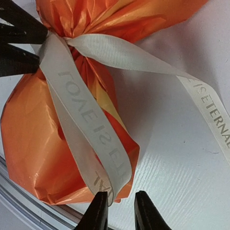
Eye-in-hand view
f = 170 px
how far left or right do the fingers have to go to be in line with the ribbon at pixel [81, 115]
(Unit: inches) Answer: Left by 1.0 inches.
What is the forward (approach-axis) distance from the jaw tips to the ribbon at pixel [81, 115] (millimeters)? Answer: 23 millimeters.
